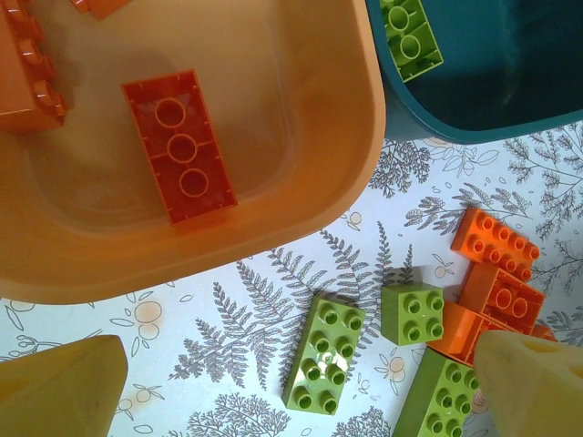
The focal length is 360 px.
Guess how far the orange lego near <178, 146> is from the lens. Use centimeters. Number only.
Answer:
16
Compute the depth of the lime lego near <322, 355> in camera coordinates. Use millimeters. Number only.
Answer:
200
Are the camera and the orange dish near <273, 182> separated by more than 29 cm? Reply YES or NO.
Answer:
NO
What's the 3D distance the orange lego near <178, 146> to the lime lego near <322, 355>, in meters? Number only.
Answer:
0.14
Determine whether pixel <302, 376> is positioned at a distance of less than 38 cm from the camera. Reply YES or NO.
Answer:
YES
